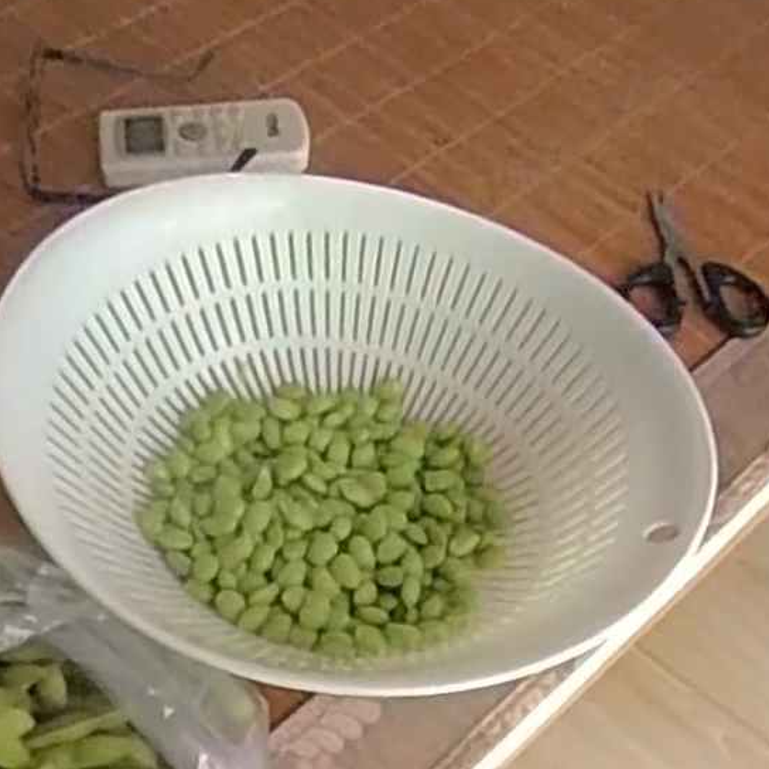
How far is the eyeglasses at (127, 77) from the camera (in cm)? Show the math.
Edges: (29, 55), (215, 53)
Real size ≈ 11.6 cm
Size in the image = √((215 − 29)² + (55 − 53)²) = 186 px
Focal length ≈ 1060 px
Depth = focal length × real size / size in the image = 1060 × 11.6 / 186 = 66.1 cm
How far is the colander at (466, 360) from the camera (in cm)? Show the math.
Edges: (0, 433), (715, 433)
Real size ≈ 31.8 cm
Size in the image = 715 − 0 = 715 px
Depth = focal length × real size / size in the image = 1060 × 31.8 / 715 = 47.1 cm
